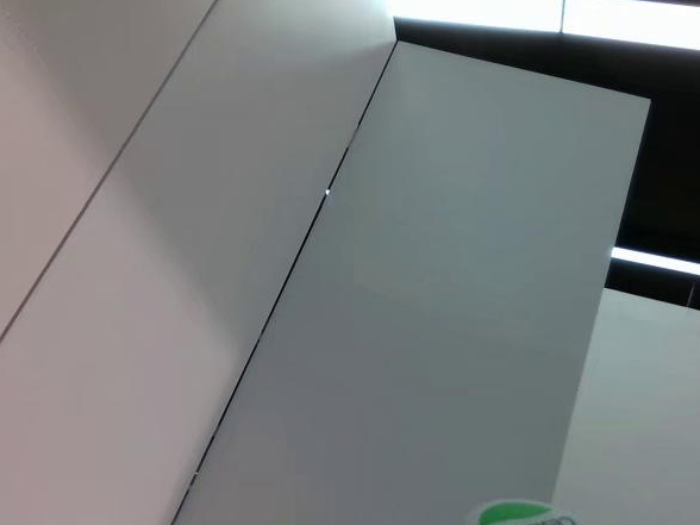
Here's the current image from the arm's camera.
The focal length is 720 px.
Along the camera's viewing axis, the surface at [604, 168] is 103 cm out.
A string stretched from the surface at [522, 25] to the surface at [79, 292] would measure 237 cm.
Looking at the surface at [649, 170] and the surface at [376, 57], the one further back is the surface at [649, 170].
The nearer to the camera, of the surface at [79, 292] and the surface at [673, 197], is the surface at [79, 292].
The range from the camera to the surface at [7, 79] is 47 cm.
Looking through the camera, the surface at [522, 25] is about 262 cm away.
